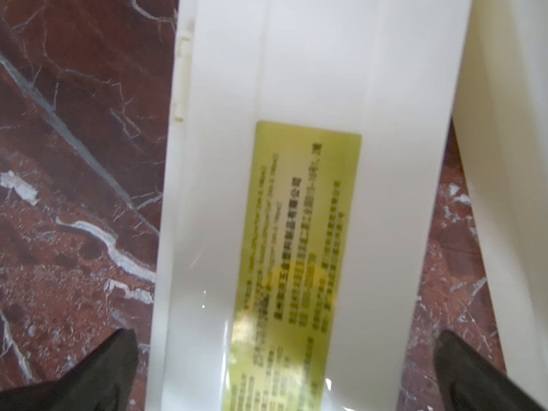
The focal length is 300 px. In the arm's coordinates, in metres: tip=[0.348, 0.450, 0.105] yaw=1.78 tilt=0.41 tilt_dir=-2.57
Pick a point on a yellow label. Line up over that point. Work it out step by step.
Yellow label: at (305, 160)
Where the gripper would land: (283, 341)
Error right in the image ≈ 0.005 m
Error up in the image ≈ 0.054 m
Image right, in the arm's axes = (cos(yaw), sin(yaw)) = (cos(1.78), sin(1.78)) = (-0.208, 0.978)
Image up, in the arm's axes = (-sin(yaw), cos(yaw)) = (-0.978, -0.208)
Move = error right * image right + error up * image up = 0.005 * (-0.208, 0.978) + 0.054 * (-0.978, -0.208) = (-0.054, -0.006) m
Target = tip + move = (0.348, 0.450) + (-0.054, -0.006) = (0.294, 0.444) m
Distance to move = sqrt((-0.054)^2 + (-0.006)^2) = 0.054 m
Lined up to begin with (within 0.02 m)? 0.054 >= 0.02, so no
